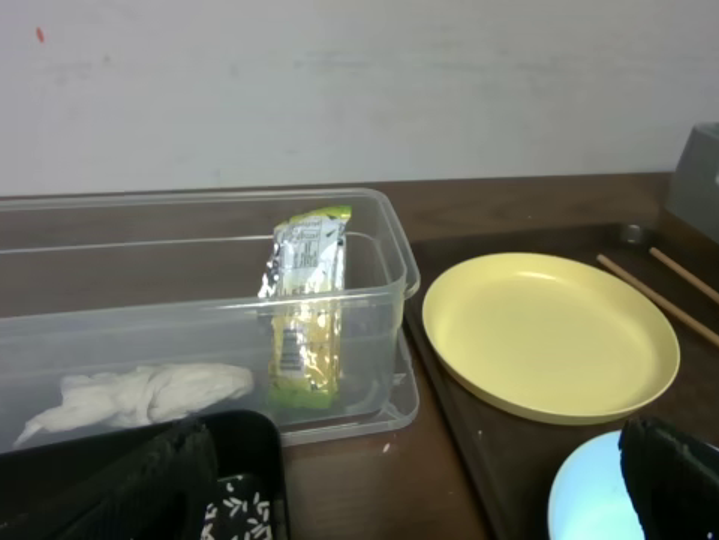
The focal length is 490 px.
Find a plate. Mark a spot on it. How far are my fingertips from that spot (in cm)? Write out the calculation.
Where the fingertips would meet: at (410, 443), depth ≈ 9.5 cm
Plate: at (553, 339), depth ≈ 36.7 cm
Ahead = object depth − fingertip depth = 36.7 − 9.5 = 27.2 cm
Right of the fingertips ≈ 10.5 cm
Down from the fingertips ≈ 1.8 cm
Distance = √(ahead² + right² + down²) = √(27.2² + 10.5² + 1.8²) = 29.2 cm
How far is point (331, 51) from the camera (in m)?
0.526
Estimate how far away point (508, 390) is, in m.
0.322
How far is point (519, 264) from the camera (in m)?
0.435
